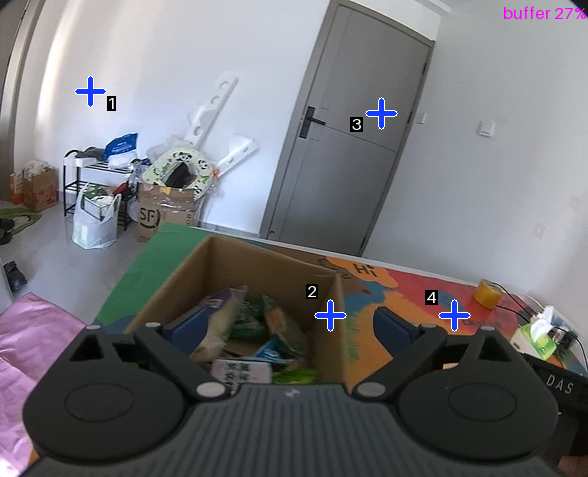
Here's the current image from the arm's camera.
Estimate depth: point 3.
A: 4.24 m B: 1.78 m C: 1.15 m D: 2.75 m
B
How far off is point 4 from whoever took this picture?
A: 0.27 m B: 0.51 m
B
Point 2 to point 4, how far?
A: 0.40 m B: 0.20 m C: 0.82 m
A
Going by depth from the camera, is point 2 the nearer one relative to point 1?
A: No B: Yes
B
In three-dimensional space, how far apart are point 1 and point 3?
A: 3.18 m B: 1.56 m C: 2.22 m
C
